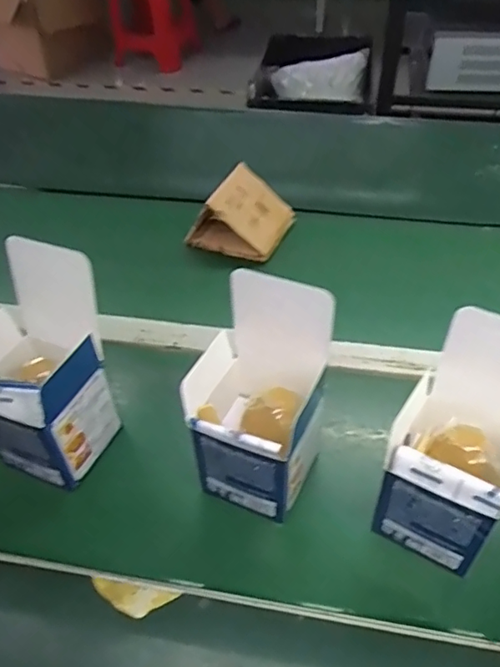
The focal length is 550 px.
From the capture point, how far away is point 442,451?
397 millimetres

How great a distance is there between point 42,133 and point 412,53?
1611mm

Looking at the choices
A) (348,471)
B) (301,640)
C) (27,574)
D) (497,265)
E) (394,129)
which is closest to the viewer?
(301,640)

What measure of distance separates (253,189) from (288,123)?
0.315 m

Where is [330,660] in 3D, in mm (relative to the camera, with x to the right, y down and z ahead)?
(57, 233, 368)

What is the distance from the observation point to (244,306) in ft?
1.390

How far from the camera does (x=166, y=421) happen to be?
69.2 cm

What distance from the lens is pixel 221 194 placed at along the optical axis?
2.348 feet

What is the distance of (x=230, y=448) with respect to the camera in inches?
16.15

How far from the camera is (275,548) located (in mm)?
466

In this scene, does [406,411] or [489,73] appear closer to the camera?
[406,411]

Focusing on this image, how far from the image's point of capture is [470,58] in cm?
195.3

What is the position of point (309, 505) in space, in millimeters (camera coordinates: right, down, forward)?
(53, 154, 476)

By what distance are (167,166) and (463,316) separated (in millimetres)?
787

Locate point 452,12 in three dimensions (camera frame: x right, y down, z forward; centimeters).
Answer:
(68.4, -107.2, 196.3)

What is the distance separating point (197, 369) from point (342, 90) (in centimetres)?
254.3

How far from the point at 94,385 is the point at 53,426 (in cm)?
5.5

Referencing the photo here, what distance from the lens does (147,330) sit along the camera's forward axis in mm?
626

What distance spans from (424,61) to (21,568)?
222.9cm

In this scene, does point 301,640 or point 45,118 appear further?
point 45,118

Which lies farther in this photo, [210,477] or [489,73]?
[489,73]

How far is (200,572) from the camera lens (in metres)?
0.460

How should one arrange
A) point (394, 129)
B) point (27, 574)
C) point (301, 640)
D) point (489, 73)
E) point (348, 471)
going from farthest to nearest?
point (489, 73)
point (394, 129)
point (348, 471)
point (27, 574)
point (301, 640)
